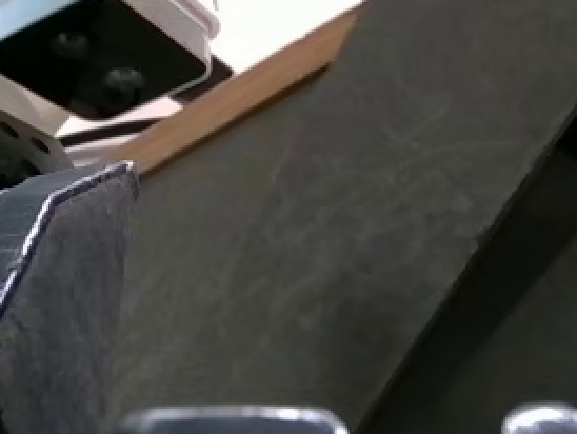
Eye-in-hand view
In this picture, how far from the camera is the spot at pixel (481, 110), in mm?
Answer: 144 mm.
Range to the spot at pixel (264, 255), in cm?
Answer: 17.5 cm.
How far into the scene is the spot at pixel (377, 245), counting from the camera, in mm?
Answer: 152 mm.
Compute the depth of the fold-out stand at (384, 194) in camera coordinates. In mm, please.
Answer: 155 mm.
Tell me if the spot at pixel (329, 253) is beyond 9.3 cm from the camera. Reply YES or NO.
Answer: YES.
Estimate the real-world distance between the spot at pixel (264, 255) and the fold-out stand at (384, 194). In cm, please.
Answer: 3.3 cm.
